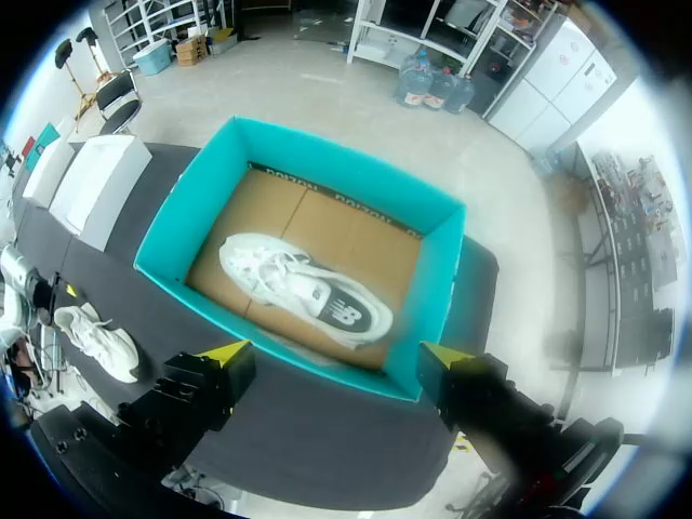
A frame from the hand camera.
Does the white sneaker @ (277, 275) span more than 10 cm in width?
nope

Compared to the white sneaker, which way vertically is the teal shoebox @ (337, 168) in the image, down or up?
up

